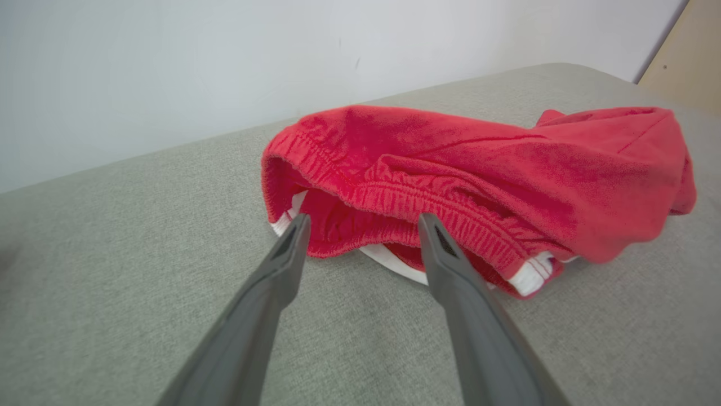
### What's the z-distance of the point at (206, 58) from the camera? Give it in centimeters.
Looks like 36.0 cm.

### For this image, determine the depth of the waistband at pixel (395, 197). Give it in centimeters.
Depth: 12.7 cm.

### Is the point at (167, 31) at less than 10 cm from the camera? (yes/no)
no

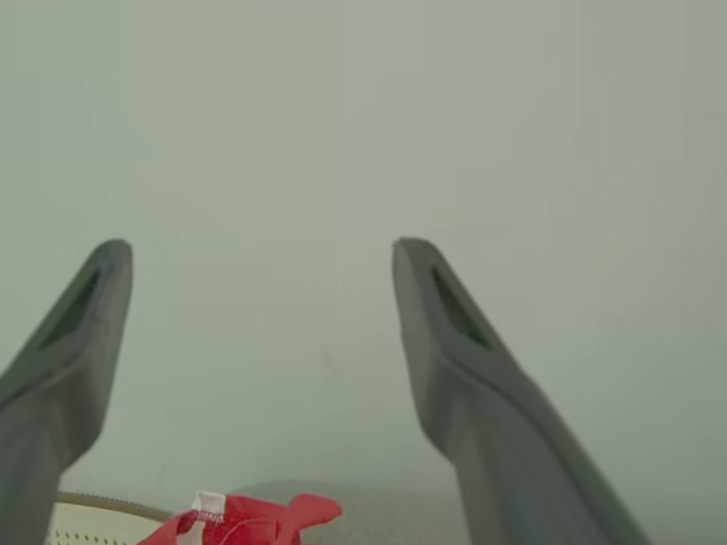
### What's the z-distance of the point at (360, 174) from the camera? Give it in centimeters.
Looks like 50.6 cm.

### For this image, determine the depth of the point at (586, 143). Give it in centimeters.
Depth: 47.3 cm.

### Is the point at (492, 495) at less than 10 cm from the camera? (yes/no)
yes

